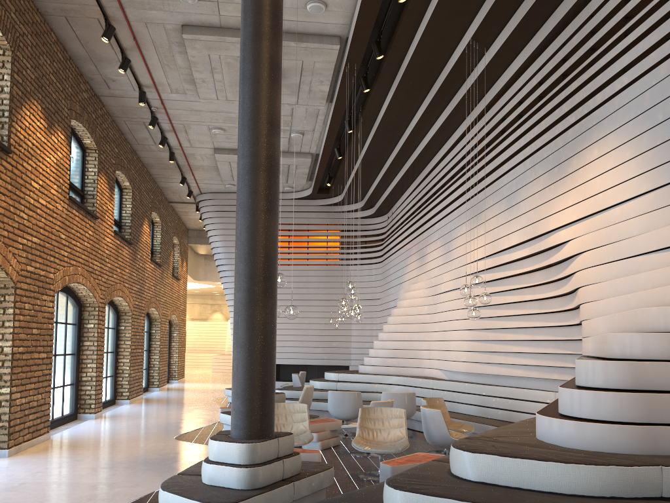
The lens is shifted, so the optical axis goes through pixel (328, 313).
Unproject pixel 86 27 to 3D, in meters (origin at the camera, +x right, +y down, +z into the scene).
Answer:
(-3.58, -4.24, 8.54)

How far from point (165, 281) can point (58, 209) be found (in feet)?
31.6

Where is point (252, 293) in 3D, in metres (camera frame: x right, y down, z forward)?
(-0.64, -0.17, 4.86)

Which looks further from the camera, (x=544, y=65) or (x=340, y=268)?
(x=340, y=268)

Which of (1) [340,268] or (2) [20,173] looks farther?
(1) [340,268]

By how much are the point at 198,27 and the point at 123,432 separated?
6442mm

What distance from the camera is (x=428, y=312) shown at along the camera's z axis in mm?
11553

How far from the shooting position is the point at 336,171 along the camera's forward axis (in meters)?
15.2

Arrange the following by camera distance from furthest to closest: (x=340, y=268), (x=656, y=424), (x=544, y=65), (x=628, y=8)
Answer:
(x=340, y=268) > (x=544, y=65) > (x=628, y=8) > (x=656, y=424)

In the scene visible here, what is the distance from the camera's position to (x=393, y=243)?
49.9 feet

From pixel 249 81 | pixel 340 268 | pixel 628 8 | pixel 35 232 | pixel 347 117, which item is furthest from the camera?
pixel 340 268

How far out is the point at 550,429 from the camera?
360cm

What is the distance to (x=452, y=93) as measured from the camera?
30.6 feet

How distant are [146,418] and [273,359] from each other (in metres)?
7.43

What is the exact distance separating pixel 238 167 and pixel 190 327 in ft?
105

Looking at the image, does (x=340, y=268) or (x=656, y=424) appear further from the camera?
(x=340, y=268)

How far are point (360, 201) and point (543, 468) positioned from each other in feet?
47.9

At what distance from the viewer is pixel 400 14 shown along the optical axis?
7.97 meters

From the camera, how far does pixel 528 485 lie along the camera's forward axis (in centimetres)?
311

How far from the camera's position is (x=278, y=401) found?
30.4ft

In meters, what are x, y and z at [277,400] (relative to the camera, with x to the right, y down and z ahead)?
(-0.81, 1.39, 9.26)

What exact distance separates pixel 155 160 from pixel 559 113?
427 inches

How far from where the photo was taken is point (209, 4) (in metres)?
7.92
